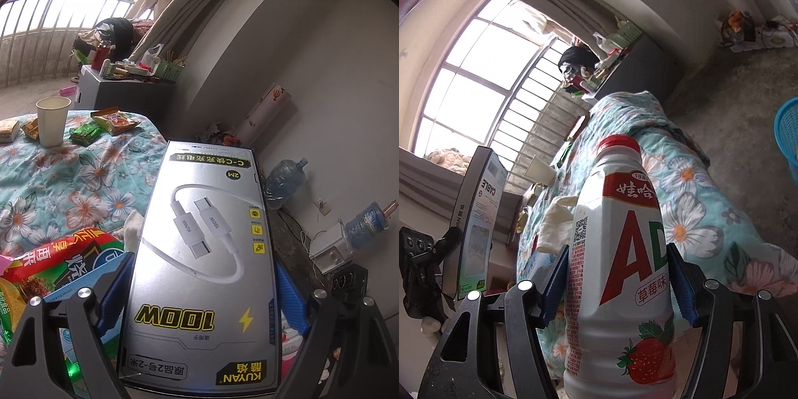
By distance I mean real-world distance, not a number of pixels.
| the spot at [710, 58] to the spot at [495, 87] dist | 239.3 cm |
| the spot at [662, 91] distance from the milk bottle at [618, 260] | 127.9 cm |
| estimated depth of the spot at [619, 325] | 7.0 cm |
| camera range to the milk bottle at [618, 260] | 8.5 cm |
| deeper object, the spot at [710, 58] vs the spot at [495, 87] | The spot at [495, 87] |
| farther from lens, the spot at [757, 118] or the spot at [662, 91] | The spot at [662, 91] |
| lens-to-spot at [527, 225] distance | 61.5 cm |
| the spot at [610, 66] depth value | 99.0 cm |
